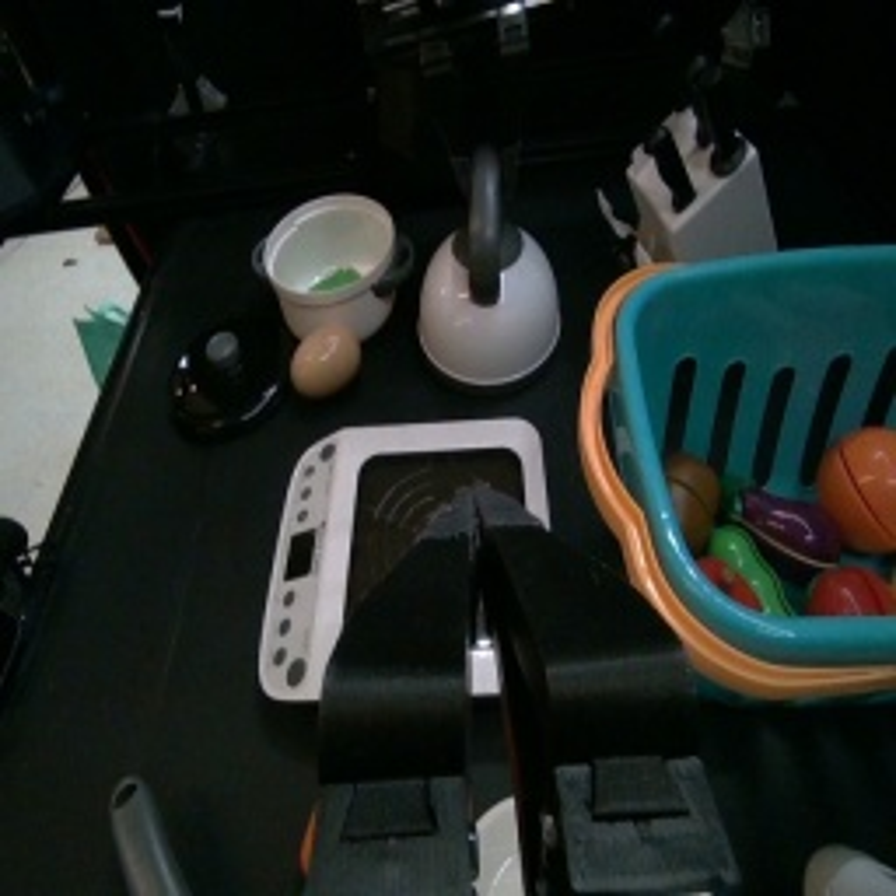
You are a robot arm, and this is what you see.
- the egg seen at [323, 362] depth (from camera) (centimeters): 43.9
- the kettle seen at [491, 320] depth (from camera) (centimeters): 42.1
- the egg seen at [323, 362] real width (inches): 2.1
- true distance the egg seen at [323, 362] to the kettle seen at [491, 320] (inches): 5.3
